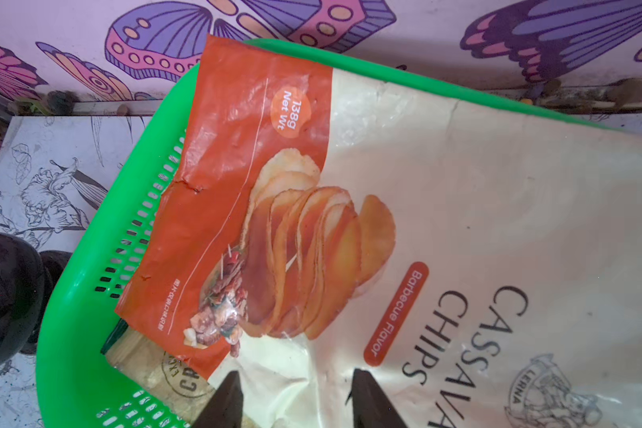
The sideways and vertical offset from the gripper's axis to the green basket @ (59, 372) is 148 mm left and 56 mm down.
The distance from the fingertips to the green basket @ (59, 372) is 165 mm.
